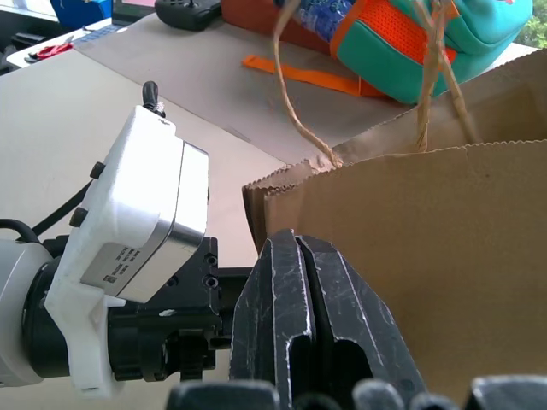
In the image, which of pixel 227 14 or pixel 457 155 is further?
pixel 227 14

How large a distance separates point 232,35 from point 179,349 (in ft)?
1.603

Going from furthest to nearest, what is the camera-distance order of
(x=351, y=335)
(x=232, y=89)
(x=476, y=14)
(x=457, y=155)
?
(x=232, y=89), (x=476, y=14), (x=457, y=155), (x=351, y=335)

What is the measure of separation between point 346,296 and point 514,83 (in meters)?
0.131

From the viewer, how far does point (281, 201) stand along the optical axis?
122 millimetres

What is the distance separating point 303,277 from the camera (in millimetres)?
70

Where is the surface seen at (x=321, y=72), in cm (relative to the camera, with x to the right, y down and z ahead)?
(6.5, -16.3, 40.8)

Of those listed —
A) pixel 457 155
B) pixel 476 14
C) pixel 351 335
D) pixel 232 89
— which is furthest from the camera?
pixel 232 89

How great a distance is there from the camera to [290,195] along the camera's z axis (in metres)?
0.123

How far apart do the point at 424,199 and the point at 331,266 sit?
0.060 metres

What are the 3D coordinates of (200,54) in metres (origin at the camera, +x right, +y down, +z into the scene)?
(-0.096, -0.215, 0.474)

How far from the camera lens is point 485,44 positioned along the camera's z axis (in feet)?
1.004

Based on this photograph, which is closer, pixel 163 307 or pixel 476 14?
pixel 163 307

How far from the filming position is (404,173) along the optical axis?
0.117 meters

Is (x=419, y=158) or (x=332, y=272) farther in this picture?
(x=419, y=158)

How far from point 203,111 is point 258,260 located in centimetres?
33.0

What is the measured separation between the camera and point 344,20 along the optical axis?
32.4 centimetres

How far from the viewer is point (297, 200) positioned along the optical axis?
0.403ft

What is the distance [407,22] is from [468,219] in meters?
0.270

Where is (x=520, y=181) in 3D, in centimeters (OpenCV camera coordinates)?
(7.7, -0.8, 10.3)

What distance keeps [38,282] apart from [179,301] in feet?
0.183

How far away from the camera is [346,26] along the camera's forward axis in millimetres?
324

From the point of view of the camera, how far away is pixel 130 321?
0.401ft
